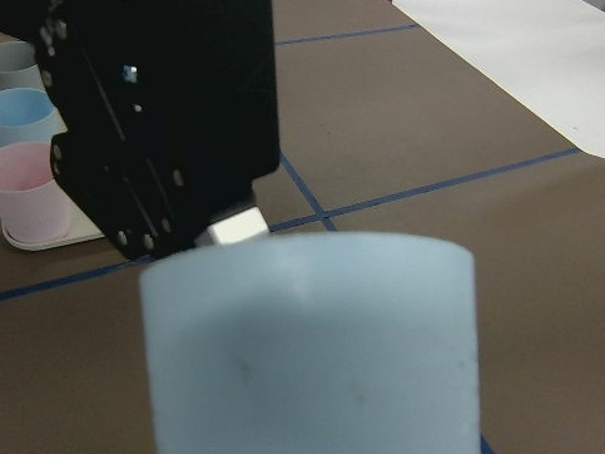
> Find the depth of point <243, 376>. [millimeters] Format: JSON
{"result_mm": 116}
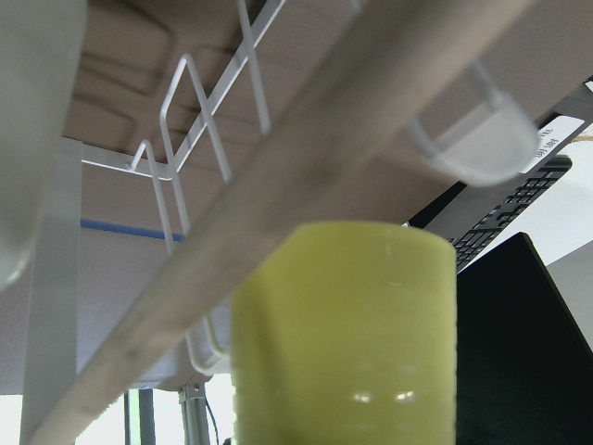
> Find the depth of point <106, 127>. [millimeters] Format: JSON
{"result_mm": 256}
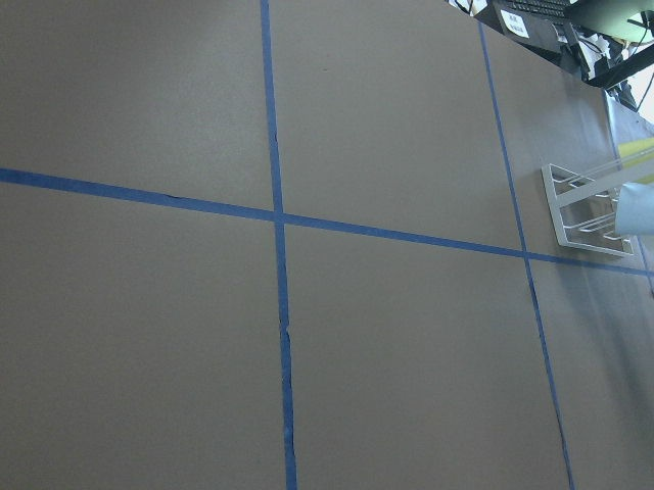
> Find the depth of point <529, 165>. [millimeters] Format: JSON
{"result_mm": 739}
